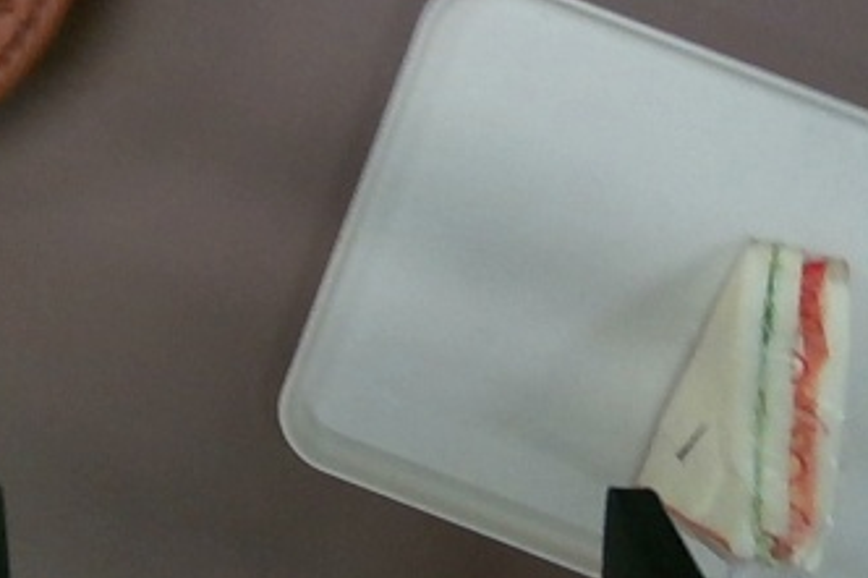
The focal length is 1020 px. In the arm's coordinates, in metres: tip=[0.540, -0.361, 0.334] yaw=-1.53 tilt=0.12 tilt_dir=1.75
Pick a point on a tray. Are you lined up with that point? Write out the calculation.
Tray: at (576, 166)
Spot straight below the gripper: (443, 156)
Gap right in the image ≈ 0.063 m
Gap up in the image ≈ -0.005 m
Image right, in the arm's axes = (cos(yaw), sin(yaw)) = (cos(-1.53), sin(-1.53)) = (0.041, -0.999)
Image up, in the arm's axes = (-sin(yaw), cos(yaw)) = (0.999, 0.041)
Move = gap right × image right + gap up × image up = 0.063 × (0.041, -0.999) + (-0.005) × (0.999, 0.041) = (-0.002, -0.063) m
Target = tip + move = (0.540, -0.361) + (-0.002, -0.063) = (0.538, -0.424) m
Distance to move = √((-0.002)² + (-0.063)²) = 0.063 m
Lined up (within 0.02 m)? 0.063 ≥ 0.02, so no
